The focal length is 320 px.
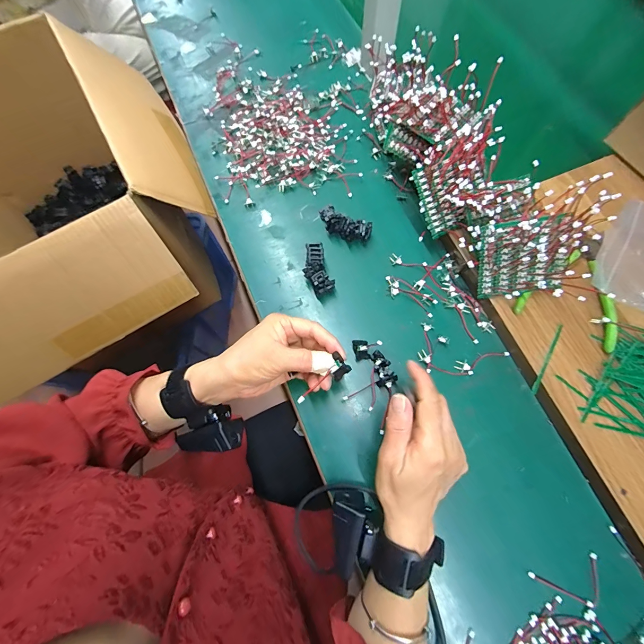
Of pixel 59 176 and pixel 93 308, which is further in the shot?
pixel 59 176

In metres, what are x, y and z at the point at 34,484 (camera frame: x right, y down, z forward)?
(-0.203, 0.115, 0.226)

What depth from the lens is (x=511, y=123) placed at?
825mm

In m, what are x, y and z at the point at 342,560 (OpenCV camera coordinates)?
(0.020, 0.223, 0.299)

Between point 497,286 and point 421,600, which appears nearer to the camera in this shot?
point 421,600

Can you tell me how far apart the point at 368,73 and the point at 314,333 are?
47.0 cm

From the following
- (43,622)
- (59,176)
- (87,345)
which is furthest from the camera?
(59,176)

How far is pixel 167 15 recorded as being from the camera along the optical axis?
59.4cm

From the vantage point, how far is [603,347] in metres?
0.345

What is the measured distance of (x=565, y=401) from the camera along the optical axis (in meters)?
0.335

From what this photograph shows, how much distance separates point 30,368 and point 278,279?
1.323 feet

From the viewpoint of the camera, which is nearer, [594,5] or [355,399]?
[355,399]

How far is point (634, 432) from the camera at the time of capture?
321 millimetres

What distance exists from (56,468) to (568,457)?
473mm

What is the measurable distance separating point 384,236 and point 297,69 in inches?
13.33

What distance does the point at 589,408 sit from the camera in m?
0.330

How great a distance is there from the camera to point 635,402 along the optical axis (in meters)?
0.329

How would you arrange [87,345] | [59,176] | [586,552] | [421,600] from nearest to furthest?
[421,600] → [586,552] → [87,345] → [59,176]

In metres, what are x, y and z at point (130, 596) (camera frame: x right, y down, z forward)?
(-0.107, 0.153, 0.178)

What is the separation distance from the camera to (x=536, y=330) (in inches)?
14.19

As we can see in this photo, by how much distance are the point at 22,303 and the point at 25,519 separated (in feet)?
1.200

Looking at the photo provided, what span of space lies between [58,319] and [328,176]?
0.448 meters

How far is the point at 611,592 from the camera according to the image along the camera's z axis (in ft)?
1.020
